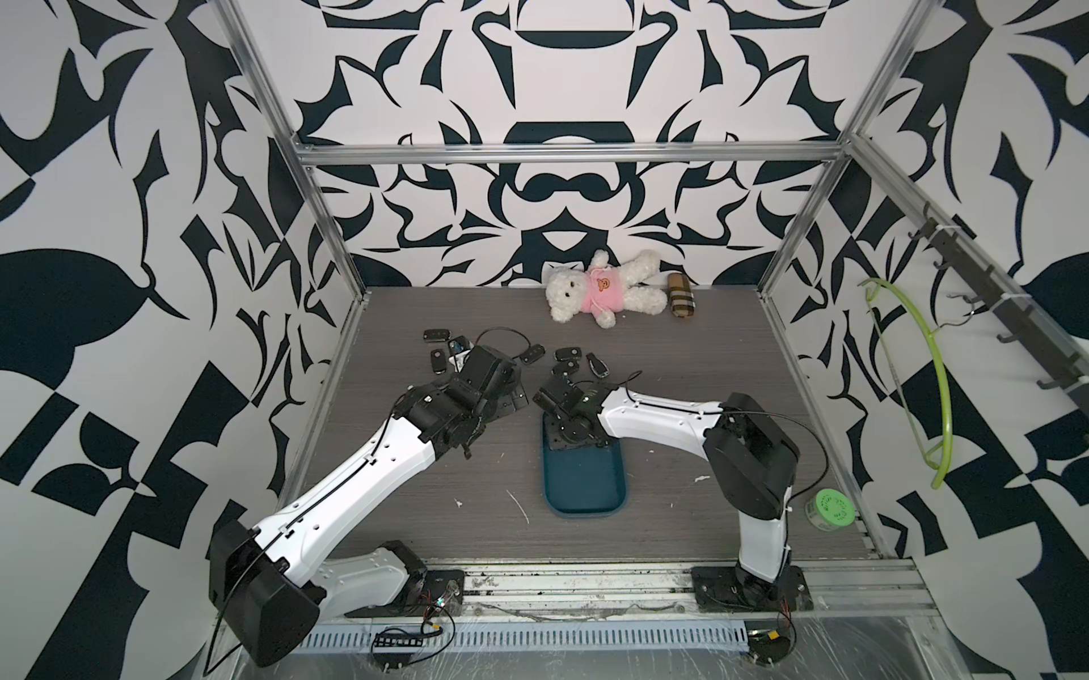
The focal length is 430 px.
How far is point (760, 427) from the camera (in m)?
0.520
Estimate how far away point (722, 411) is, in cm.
53.1
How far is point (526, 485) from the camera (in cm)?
88.0
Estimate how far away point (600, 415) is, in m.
0.636
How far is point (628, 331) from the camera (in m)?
1.135
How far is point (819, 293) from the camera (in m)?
1.043
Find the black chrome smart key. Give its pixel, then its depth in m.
(597, 365), 1.051 m
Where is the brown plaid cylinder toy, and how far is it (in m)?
(682, 300), 1.150 m
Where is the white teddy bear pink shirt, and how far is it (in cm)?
(604, 290), 111.4 cm
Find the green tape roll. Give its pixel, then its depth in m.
(828, 510), 0.805 m
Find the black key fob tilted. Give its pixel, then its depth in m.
(531, 354), 1.063 m
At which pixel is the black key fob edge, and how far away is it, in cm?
(561, 355), 105.9 cm
